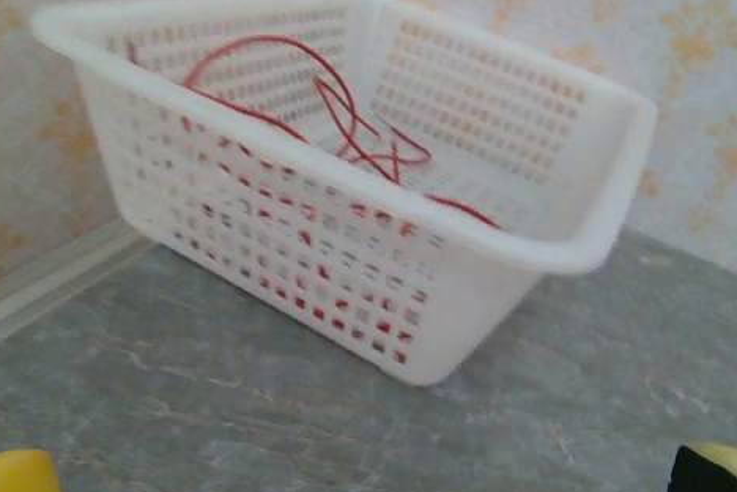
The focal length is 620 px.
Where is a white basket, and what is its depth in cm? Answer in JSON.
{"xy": [537, 139], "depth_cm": 49.7}
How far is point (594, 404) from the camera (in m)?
0.312
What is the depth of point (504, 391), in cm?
30.2
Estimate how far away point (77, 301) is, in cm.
27.6
